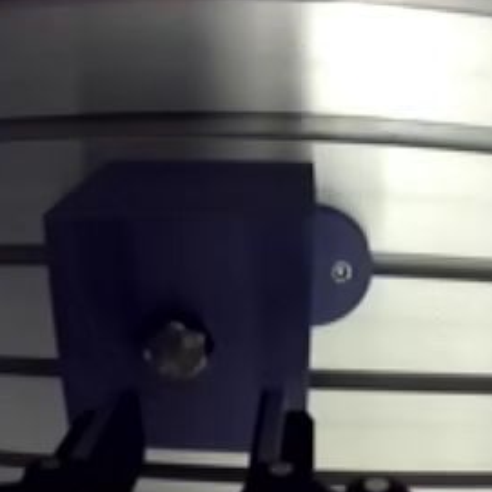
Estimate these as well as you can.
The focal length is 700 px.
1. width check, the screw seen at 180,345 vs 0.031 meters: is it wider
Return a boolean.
False
